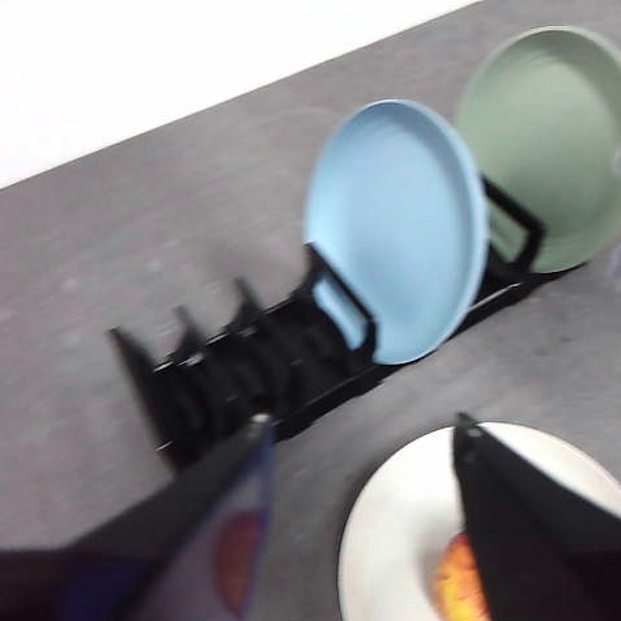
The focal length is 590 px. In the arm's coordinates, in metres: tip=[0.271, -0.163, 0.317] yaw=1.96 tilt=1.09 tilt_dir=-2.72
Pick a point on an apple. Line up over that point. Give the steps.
Apple: pixel (456, 581)
Going straight down, the gripper lands: below the picture
Offset right in the picture ~ 0.036 m
Offset up in the picture ~ 0.045 m
Picture right, in the arm's axes = (cos(yaw), sin(yaw)) = (cos(1.96), sin(1.96)) = (-0.379, 0.925)
Picture up, in the arm's axes = (-sin(yaw), cos(yaw)) = (-0.925, -0.379)
Move = offset right * picture right + offset up * picture up = 0.036 * (-0.379, 0.925) + 0.045 * (-0.925, -0.379) = (-0.055, 0.016) m
Target = tip + move = (0.271, -0.163) + (-0.055, 0.016) = (0.216, -0.147) m
Distance to move = sqrt((-0.055)**2 + 0.016**2) = 0.057 m
Lined up already (within 0.02 m)? 0.057 >= 0.02, so no
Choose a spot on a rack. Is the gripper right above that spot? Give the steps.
Rack: pixel (224, 379)
Going straight down, the gripper lands: below the picture
Offset right in the picture ~ -0.134 m
Offset up in the picture ~ 0.217 m
Picture right, in the arm's axes = (cos(yaw), sin(yaw)) = (cos(1.96), sin(1.96)) = (-0.379, 0.925)
Picture up, in the arm's axes = (-sin(yaw), cos(yaw)) = (-0.925, -0.379)
Move = offset right * picture right + offset up * picture up = -0.134 * (-0.379, 0.925) + 0.217 * (-0.925, -0.379) = (-0.150, -0.206) m
Target = tip + move = (0.271, -0.163) + (-0.150, -0.206) = (0.121, -0.369) m
Distance to move = sqrt((-0.150)**2 + (-0.206)**2) = 0.255 m
Lined up (within 0.02 m)? 0.255 >= 0.02, so no
